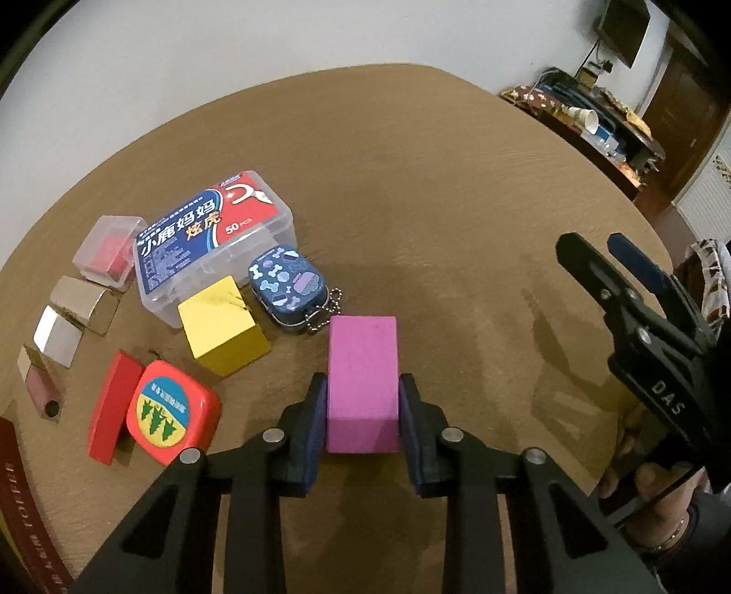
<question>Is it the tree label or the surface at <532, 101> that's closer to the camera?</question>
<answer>the tree label</answer>
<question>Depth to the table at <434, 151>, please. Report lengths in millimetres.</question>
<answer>~214 millimetres</answer>
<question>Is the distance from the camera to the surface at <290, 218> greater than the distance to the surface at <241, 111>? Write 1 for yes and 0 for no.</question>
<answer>0</answer>
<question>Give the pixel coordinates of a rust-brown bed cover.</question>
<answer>I'd need a view that shows the rust-brown bed cover, and this one doesn't.</answer>
